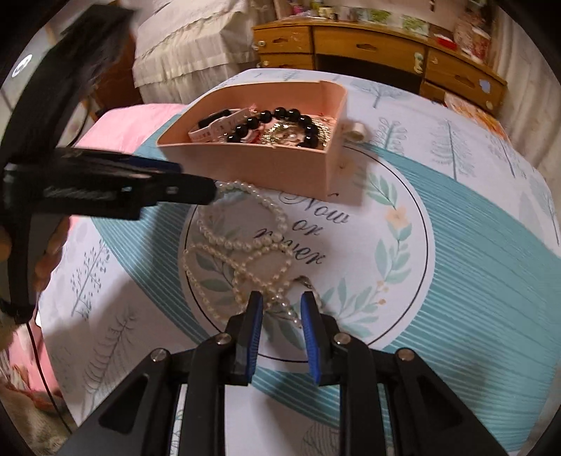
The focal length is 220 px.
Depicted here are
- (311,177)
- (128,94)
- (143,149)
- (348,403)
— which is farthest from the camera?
(128,94)

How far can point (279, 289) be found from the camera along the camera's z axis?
13.6 cm

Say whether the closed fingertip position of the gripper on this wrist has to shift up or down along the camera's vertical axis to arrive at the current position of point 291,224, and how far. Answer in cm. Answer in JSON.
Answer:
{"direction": "up", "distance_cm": 4.9}

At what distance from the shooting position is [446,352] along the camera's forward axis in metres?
0.095

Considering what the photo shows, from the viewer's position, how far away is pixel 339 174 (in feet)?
0.568

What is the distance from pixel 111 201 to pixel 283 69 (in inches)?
16.97

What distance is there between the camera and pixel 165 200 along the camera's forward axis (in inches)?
4.35

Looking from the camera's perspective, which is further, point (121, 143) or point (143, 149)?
point (121, 143)

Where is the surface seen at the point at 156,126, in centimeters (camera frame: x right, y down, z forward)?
(-43.3, -39.8, 57.1)

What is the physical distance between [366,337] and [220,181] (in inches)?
6.98

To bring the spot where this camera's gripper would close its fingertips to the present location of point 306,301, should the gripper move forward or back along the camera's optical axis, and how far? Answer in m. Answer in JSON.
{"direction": "back", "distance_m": 0.021}

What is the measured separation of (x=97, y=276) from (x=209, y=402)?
8.54 inches

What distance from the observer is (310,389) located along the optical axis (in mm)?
104

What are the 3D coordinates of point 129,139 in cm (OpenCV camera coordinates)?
(-57.2, -38.8, 59.2)

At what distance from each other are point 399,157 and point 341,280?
138 millimetres

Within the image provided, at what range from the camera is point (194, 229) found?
170 millimetres

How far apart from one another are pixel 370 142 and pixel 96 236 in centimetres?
33.7

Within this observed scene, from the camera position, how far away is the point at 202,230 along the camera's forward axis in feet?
0.548

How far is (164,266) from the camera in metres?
0.158

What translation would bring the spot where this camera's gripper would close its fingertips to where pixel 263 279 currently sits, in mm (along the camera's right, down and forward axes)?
(-13, -12, 10)

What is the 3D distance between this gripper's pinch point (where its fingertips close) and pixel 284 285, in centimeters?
1.1

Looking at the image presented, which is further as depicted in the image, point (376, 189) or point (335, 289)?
point (376, 189)

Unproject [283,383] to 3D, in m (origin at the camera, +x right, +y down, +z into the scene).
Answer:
(0.001, 0.084, 0.108)

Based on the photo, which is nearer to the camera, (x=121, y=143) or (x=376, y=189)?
(x=376, y=189)

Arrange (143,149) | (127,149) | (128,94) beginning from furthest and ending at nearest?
(128,94), (127,149), (143,149)

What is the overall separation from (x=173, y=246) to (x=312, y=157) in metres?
0.131

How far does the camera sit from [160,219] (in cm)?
18.4
